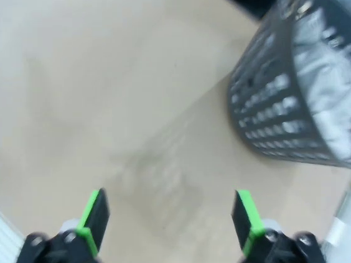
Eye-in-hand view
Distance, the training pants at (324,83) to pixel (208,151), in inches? 8.6 in
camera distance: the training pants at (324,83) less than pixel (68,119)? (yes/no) yes
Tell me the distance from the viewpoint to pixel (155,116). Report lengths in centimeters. 33.8 cm
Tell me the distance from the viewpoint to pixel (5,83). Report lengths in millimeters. 298 mm
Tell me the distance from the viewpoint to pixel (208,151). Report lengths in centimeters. 34.5 cm
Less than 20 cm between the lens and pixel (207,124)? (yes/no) no
